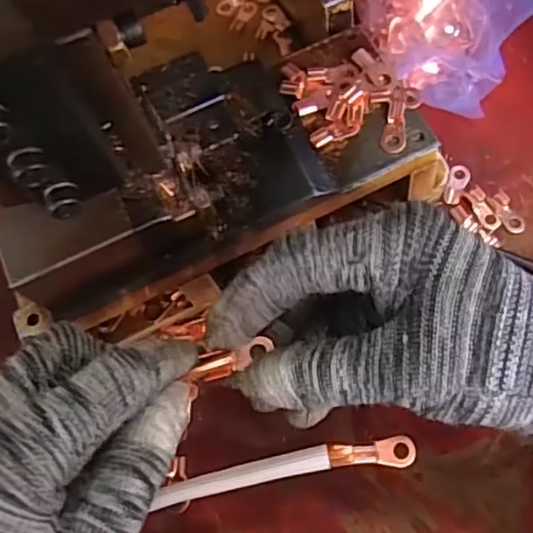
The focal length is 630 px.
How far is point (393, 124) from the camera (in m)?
0.300
